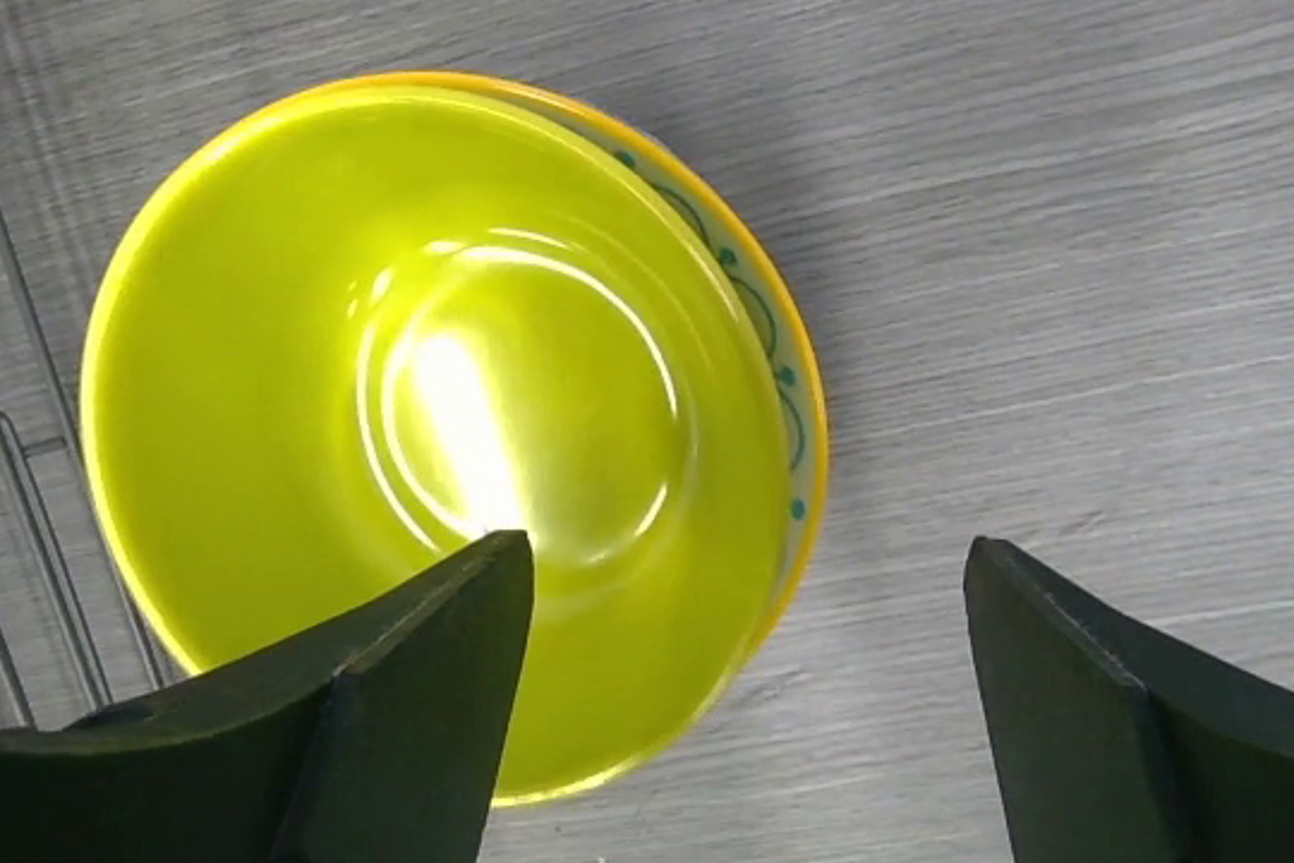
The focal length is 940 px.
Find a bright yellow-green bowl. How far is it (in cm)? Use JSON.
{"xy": [403, 324], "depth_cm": 18.1}
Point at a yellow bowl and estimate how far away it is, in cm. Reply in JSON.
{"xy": [696, 202], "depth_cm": 14.4}
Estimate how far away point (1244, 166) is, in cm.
24.4
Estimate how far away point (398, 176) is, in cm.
15.8
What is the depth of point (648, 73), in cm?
25.9
